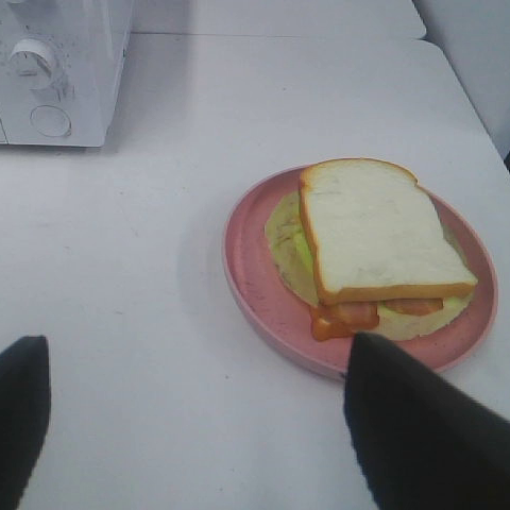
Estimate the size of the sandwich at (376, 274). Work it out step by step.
True size ~ 15.6 cm
Edge pixels: (314, 165), (412, 337)
Apparent size = sqrt((412 - 314)**2 + (337 - 165)**2) = 198 px
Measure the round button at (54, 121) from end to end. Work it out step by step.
True size ~ 3.6 cm
Edge pixels: (31, 121), (69, 121)
Apparent size = 69 - 31 = 38 px
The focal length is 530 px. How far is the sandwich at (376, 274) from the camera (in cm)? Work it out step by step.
Distance from the camera = focal length * true size / apparent size = 530 * 15.6 / 198 = 41.8 cm
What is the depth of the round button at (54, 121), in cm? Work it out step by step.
Distance from the camera = focal length * true size / apparent size = 530 * 3.6 / 38 = 50.2 cm
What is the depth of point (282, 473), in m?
0.338
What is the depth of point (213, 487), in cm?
33.2
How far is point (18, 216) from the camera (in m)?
0.478
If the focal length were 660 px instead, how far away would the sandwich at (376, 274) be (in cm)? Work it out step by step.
Distance from the camera = focal length * true size / apparent size = 660 * 15.6 / 198 = 52.0 cm
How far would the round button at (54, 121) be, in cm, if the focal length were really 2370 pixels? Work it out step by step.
Distance from the camera = focal length * true size / apparent size = 2370 * 3.6 / 38 = 224.5 cm
